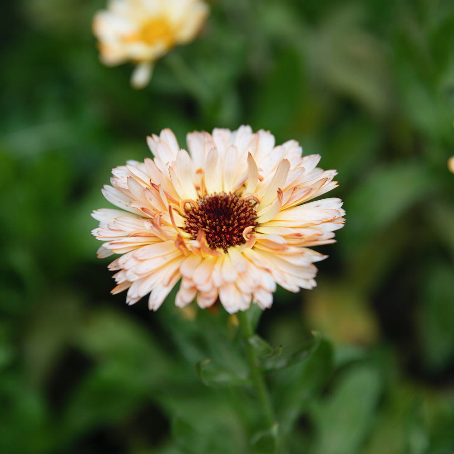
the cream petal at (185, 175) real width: 5 mm
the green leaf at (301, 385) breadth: 13 mm
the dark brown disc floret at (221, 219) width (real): 19 mm
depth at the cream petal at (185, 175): 165 mm
